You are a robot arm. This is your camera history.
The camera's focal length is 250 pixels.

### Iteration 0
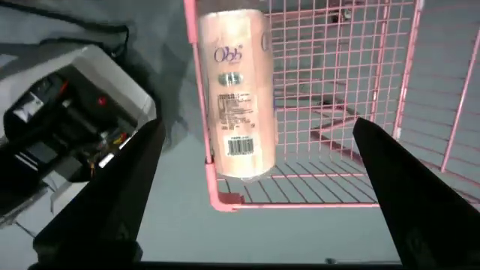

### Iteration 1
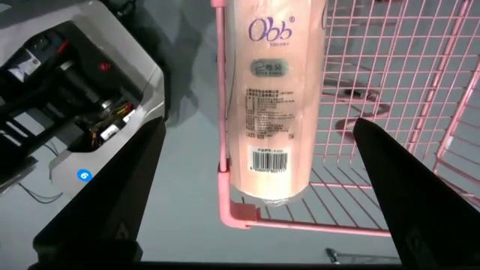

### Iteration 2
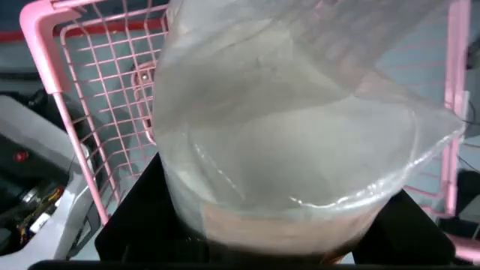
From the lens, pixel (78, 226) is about 0.766 metres away.
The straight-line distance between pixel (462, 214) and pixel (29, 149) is 1.913 metres.
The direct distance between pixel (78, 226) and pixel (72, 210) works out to 0.074 metres.
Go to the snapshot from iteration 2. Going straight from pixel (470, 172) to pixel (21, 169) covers 1.989 metres.
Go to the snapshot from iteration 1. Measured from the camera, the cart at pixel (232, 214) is 0.295 metres away.
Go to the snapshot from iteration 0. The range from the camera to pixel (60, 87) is 0.755 metres.
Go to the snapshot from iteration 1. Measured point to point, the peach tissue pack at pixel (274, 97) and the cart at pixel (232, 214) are 0.166 metres apart.
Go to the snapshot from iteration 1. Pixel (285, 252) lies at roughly 1.290 metres from the camera.
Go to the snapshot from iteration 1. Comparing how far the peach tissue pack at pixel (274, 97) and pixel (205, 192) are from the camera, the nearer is the peach tissue pack at pixel (274, 97).
